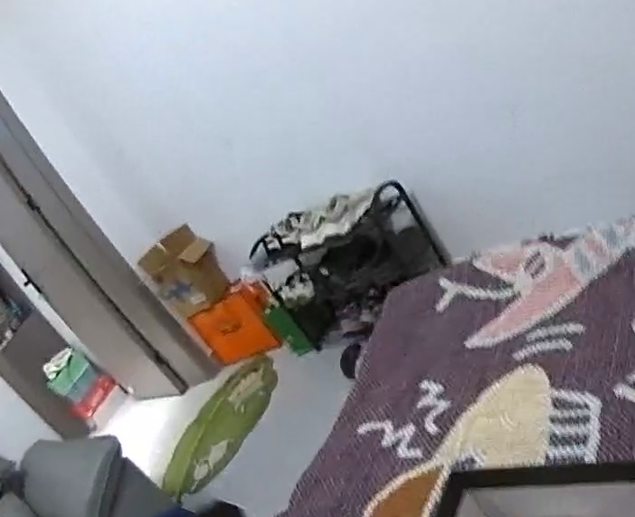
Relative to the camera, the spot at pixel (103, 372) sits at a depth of 352.5 cm.
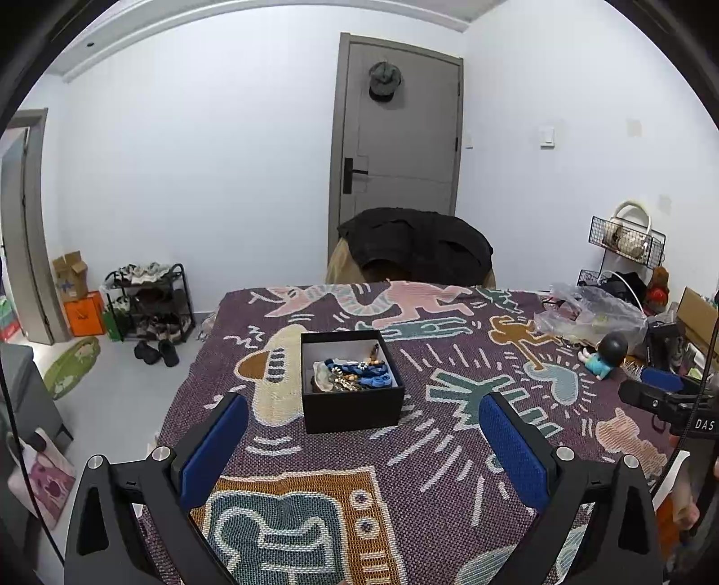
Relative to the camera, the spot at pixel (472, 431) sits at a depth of 28.3 cm.
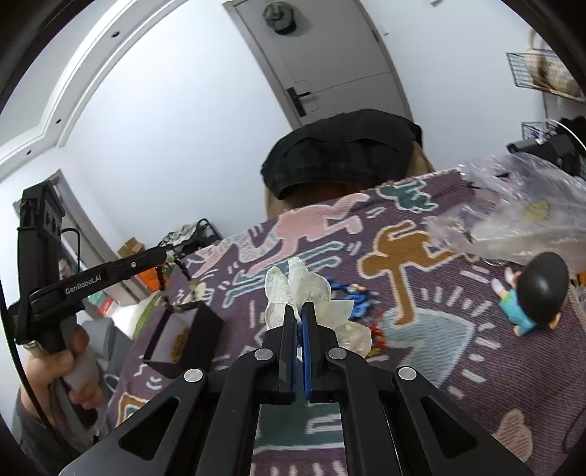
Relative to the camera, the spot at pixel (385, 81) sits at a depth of 116.7 cm.
